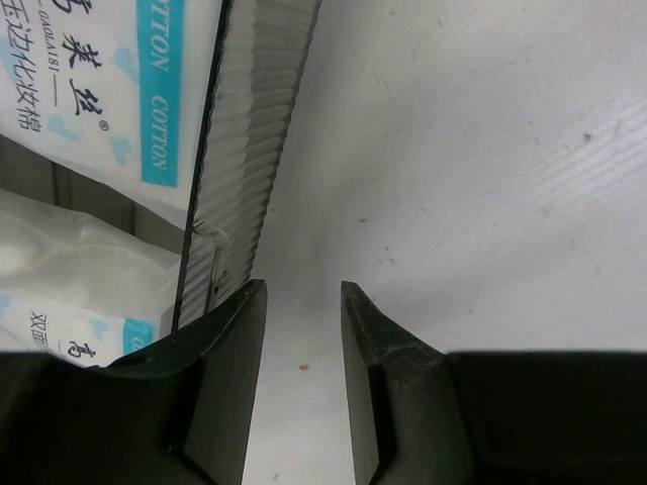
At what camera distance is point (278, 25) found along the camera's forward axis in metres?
0.117

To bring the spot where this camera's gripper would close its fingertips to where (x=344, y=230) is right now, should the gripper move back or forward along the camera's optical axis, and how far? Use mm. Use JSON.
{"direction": "forward", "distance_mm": 48}

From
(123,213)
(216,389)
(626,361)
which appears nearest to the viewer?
(626,361)

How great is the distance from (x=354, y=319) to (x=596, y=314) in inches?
5.07

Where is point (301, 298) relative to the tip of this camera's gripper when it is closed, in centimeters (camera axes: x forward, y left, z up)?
(7.4, 0.3, -1.3)

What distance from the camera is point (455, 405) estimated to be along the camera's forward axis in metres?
0.037

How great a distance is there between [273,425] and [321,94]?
220 mm

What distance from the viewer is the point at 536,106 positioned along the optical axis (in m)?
0.147

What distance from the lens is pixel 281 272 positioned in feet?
0.725

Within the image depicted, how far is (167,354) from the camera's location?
0.265ft

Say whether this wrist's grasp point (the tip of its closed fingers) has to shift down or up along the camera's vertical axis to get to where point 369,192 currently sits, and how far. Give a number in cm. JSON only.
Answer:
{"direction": "up", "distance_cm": 4.2}

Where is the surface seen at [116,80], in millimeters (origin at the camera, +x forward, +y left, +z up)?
(111, 56, 47)

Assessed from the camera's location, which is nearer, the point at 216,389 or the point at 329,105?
the point at 216,389

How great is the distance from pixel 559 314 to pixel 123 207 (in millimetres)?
227

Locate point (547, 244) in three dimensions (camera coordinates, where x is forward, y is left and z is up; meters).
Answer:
(0.165, -0.097, 0.001)

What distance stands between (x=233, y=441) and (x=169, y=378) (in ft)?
0.164

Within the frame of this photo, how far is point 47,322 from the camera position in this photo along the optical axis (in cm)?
17.6

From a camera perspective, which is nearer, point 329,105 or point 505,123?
point 505,123

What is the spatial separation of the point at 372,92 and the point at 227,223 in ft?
0.283

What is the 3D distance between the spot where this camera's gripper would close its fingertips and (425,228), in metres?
0.069

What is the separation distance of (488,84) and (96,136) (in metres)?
0.140

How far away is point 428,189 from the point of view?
174mm

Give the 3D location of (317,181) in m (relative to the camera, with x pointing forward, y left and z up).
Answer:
(0.192, -0.001, 0.031)

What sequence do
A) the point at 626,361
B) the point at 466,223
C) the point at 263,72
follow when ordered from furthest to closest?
the point at 466,223
the point at 263,72
the point at 626,361

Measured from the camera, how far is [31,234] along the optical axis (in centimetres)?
17.2

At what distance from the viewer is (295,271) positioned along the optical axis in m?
0.217

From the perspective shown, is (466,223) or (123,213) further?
(123,213)
